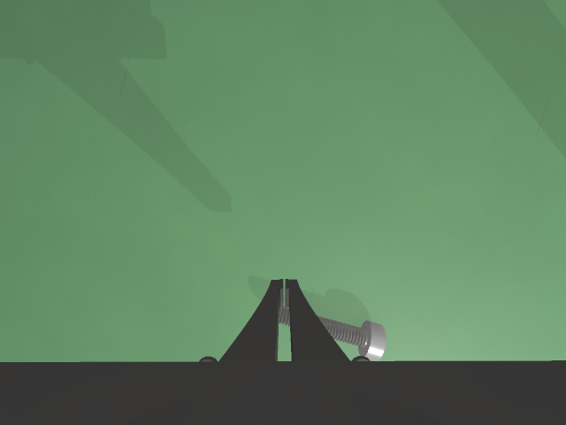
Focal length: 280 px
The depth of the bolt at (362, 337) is one hundred seventy-eight millimetres.
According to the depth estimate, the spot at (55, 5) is one hundred ninety millimetres from the camera.
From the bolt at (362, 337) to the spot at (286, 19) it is two hundred eighteen millimetres.
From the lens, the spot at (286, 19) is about one hundred eighty-seven millimetres away.
